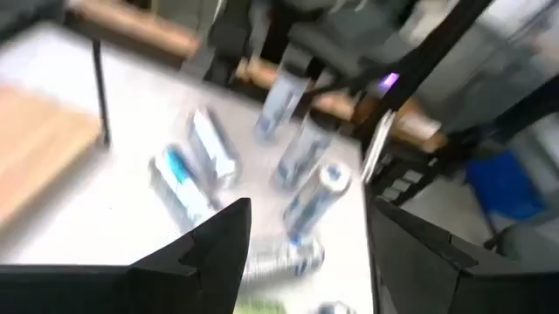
width (the can located at [323, 190])	49 mm
